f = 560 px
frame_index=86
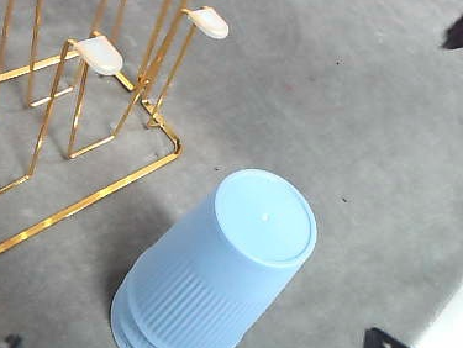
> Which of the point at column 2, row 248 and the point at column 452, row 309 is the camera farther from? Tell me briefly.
The point at column 452, row 309 sits farther back.
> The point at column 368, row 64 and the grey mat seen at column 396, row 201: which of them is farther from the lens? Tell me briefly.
It would be the point at column 368, row 64.
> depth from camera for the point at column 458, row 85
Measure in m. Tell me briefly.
0.734m.
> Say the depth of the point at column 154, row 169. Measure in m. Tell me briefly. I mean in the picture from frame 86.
0.457m.
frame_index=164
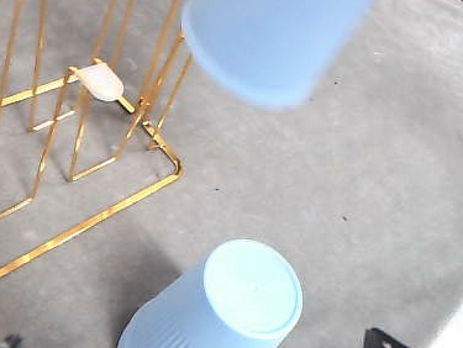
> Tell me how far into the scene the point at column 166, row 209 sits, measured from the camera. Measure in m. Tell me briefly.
Maybe 0.455m.
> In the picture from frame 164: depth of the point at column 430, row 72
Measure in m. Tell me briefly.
Roughly 0.758m from the viewpoint.
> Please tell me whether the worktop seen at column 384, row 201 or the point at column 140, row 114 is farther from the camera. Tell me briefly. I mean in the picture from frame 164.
The worktop seen at column 384, row 201 is the more distant one.
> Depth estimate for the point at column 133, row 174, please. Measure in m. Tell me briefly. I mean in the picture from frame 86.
0.445m from the camera.
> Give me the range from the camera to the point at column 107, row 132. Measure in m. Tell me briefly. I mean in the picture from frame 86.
0.459m from the camera.
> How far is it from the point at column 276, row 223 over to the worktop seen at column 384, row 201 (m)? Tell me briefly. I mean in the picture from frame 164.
About 0.138m.
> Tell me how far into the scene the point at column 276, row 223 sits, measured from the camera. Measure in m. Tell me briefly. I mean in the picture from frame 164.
That's 0.495m.
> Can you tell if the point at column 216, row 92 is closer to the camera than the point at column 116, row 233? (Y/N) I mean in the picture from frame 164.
N
